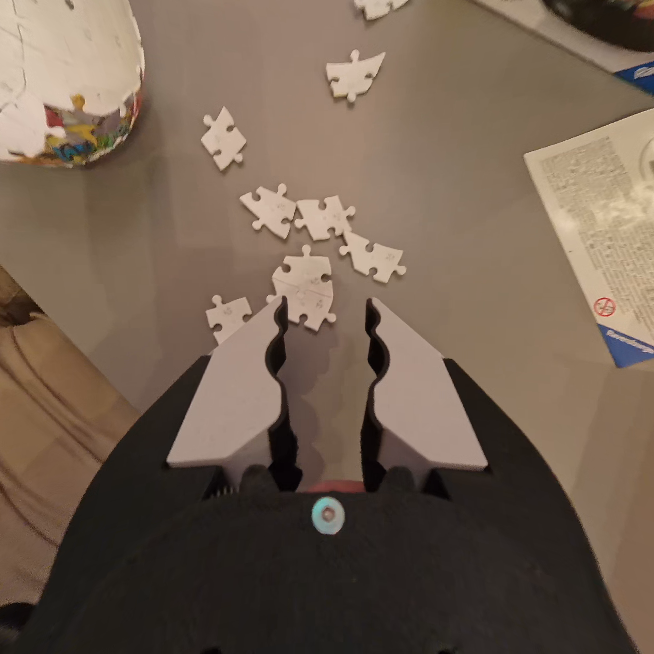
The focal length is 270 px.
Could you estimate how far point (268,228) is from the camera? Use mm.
Close to 183 millimetres.
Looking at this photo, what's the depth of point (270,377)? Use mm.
It's about 84 millimetres away.
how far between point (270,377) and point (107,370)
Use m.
That's roughly 0.154 metres.
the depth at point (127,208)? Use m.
It's about 0.187 metres away.
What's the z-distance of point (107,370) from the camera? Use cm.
It's roughly 17.6 centimetres from the lens.
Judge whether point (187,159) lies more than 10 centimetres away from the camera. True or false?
True.
